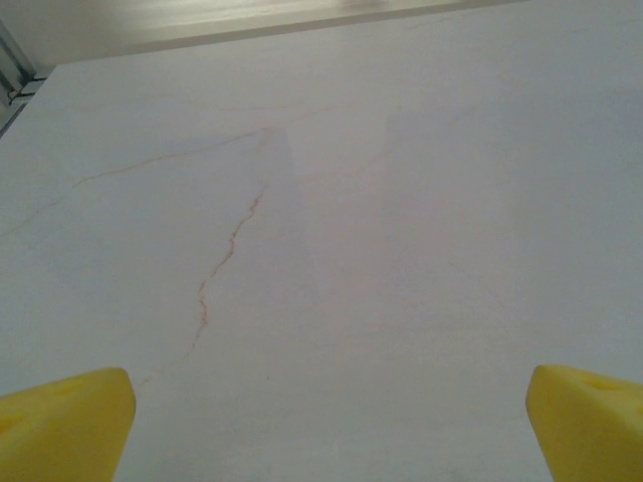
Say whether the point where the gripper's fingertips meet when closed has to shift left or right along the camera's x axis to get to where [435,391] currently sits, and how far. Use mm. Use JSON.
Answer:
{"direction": "right", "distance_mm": 42}

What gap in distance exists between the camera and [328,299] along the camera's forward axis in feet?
0.597

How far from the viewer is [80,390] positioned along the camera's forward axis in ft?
0.259

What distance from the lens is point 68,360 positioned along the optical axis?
0.577 feet

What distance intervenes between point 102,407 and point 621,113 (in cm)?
30.8

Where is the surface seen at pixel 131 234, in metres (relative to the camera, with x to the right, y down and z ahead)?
(-0.108, -0.003, 0.223)

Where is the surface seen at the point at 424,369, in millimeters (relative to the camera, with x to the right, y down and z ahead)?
(41, 51, 157)

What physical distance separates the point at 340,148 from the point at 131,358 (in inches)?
6.58

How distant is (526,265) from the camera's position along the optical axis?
0.599 feet

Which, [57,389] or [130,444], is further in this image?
[130,444]

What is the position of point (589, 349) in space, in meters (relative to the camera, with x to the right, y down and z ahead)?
(0.106, 0.043, 0.155)

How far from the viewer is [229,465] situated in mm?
142

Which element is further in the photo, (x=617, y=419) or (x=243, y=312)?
(x=243, y=312)

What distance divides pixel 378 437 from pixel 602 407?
0.295 feet

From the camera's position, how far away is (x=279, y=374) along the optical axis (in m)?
0.162

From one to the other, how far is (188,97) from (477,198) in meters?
0.232

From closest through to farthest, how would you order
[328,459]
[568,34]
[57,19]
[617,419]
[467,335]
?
[617,419]
[328,459]
[467,335]
[568,34]
[57,19]

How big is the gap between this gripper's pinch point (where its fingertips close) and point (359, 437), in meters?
0.064

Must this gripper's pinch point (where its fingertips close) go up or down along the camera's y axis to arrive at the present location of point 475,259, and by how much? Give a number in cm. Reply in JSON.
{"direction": "up", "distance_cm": 2.6}

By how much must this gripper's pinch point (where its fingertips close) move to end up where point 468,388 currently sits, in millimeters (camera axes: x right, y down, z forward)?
(55, 22, 57)

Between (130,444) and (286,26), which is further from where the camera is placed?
(286,26)

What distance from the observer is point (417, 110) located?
0.884 feet

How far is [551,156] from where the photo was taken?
0.228 meters

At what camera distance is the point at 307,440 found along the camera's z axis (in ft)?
0.475

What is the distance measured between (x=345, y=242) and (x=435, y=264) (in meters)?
0.046

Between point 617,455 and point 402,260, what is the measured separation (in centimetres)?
12.9

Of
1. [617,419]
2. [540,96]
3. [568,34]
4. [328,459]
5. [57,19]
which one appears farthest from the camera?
[57,19]
